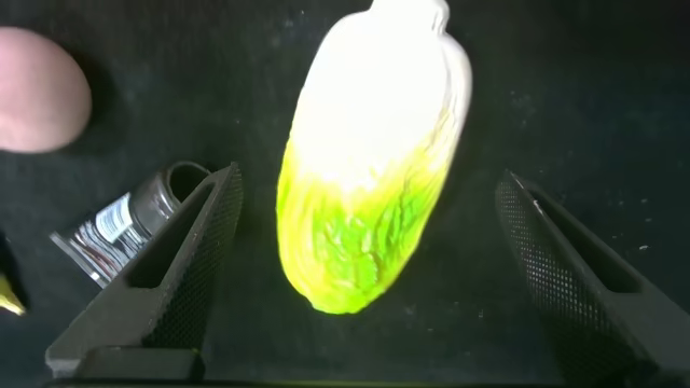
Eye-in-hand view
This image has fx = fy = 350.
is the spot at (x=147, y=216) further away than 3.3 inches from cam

yes

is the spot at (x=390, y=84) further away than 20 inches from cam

no

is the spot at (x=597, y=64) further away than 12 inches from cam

no

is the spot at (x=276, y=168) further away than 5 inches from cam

yes

